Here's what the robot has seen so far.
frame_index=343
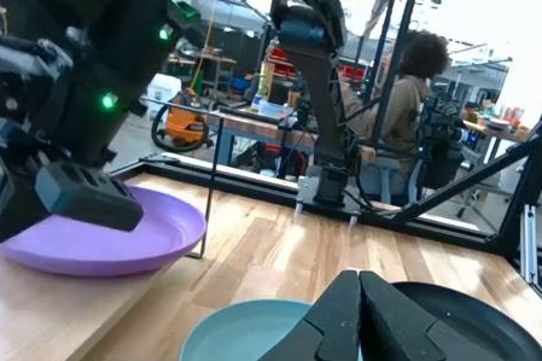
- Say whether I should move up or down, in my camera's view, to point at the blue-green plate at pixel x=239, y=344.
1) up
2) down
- 2
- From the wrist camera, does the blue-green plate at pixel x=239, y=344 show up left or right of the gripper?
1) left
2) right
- 1
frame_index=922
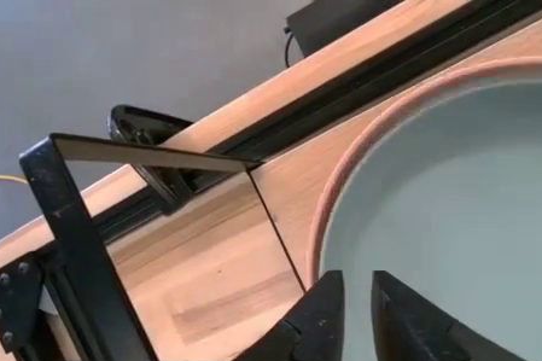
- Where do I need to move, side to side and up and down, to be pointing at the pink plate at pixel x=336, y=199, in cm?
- left 0.6 cm / up 0.4 cm
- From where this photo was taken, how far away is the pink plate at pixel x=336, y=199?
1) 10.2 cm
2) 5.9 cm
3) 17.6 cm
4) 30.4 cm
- 3
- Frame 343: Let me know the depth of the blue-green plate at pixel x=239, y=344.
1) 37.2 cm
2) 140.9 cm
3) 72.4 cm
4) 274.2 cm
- 1
